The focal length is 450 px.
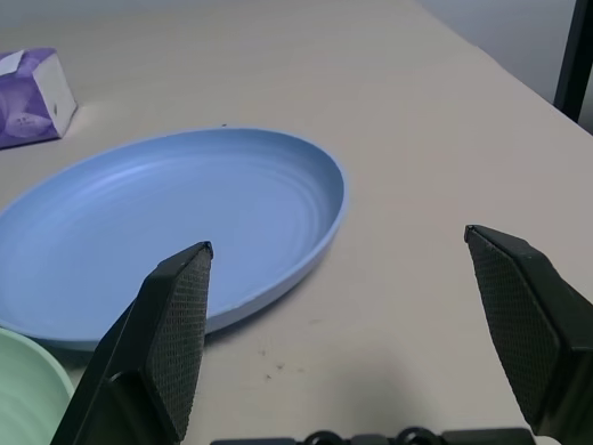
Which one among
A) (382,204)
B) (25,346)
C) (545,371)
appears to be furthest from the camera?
(382,204)

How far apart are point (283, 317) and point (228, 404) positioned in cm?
5.0

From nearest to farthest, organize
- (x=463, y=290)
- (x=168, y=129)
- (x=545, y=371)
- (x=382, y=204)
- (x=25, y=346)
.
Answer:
(x=545, y=371) < (x=25, y=346) < (x=463, y=290) < (x=382, y=204) < (x=168, y=129)

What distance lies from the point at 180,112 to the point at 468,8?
92.2cm

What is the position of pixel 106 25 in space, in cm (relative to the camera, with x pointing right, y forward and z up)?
(-35.2, 83.7, 36.5)

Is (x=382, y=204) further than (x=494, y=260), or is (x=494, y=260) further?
(x=382, y=204)

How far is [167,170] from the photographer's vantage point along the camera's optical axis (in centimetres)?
32.8

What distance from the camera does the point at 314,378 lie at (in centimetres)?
19.2

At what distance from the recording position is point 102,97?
513mm

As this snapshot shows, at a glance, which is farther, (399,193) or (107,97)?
(107,97)

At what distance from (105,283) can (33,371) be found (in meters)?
0.07

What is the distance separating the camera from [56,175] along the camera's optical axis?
0.29m

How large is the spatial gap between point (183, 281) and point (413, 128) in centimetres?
31.6

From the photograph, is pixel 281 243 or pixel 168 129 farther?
pixel 168 129

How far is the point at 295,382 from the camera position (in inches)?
7.53

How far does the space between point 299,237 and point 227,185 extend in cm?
8.1

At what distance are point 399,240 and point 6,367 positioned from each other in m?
0.20

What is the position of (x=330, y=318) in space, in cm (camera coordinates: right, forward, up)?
(1.6, 21.8, -4.7)

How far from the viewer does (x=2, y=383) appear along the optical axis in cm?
19.5

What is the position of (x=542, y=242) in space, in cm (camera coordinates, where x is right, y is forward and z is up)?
(13.7, 24.6, -1.1)

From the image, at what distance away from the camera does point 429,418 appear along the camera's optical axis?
17.3cm

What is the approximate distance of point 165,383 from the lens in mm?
88

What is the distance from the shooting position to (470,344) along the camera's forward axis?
199 mm
